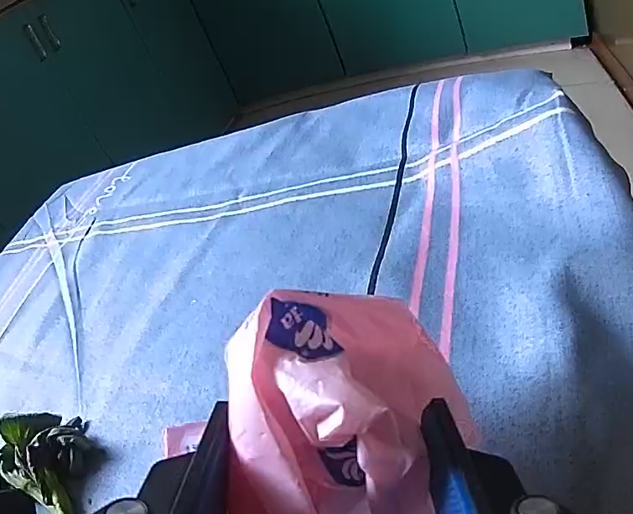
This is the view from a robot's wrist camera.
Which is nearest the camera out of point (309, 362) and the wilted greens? Point (309, 362).
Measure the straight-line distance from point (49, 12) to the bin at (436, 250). Not in frame.
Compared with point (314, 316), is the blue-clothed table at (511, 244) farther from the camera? Yes.
